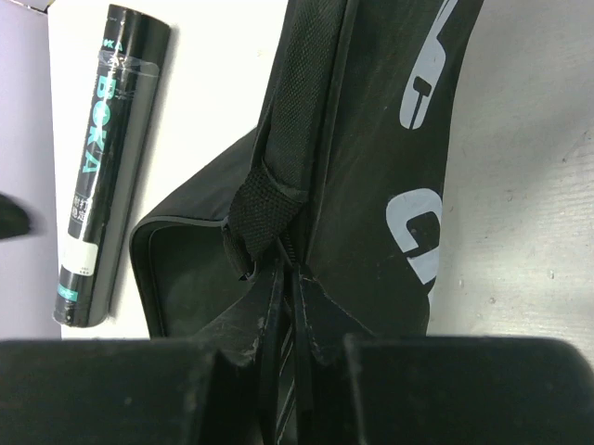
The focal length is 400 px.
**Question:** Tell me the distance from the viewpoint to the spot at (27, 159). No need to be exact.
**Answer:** 669 mm

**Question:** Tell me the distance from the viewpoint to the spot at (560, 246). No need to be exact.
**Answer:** 235 mm

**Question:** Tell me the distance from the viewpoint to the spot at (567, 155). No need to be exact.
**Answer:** 234 mm

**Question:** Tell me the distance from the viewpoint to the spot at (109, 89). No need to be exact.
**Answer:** 446 mm

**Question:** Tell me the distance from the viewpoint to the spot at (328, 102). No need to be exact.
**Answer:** 122 mm

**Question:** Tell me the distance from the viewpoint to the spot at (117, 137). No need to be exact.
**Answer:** 462 mm

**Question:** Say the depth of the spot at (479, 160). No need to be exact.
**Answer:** 264 mm

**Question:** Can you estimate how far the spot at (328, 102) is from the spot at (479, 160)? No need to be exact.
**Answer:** 179 mm

